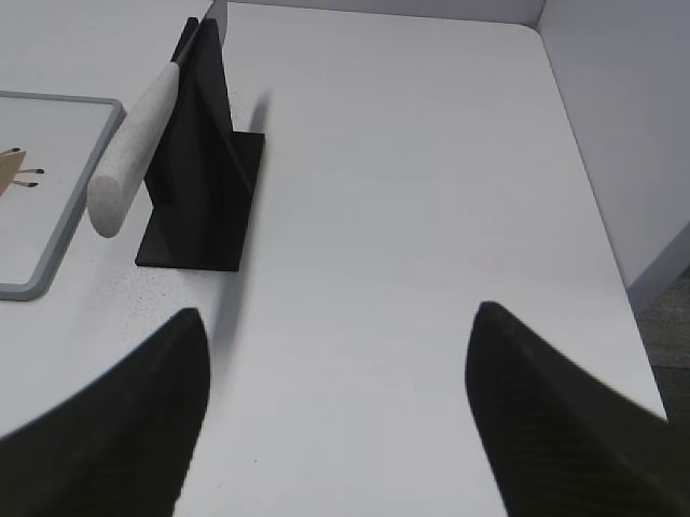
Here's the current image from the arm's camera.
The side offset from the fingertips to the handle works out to 4.2 in to the left.
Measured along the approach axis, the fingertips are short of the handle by 6.3 in.
